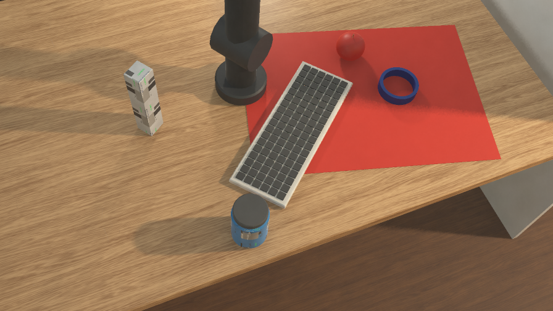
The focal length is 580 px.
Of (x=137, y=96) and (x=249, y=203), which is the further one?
(x=137, y=96)

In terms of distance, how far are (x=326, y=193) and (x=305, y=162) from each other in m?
0.08

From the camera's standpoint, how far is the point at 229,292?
180.8 centimetres

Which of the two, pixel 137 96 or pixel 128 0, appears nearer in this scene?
pixel 137 96

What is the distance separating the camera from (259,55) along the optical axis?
3.941 ft

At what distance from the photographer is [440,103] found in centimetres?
135.2

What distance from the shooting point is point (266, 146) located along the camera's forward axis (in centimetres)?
124.7

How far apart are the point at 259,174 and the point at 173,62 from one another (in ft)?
1.19

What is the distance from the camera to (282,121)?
128.4 centimetres

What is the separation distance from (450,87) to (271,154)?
0.47 metres

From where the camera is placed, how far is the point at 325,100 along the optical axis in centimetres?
131.6

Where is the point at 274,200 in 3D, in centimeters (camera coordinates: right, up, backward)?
(-0.4, -9.1, -118.9)

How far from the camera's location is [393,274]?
1870 millimetres

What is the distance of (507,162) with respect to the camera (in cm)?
128.7

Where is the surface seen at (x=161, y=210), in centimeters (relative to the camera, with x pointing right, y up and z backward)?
(-23.4, -11.1, -118.0)

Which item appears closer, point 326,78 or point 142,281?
point 142,281

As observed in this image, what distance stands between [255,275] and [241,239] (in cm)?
76.1
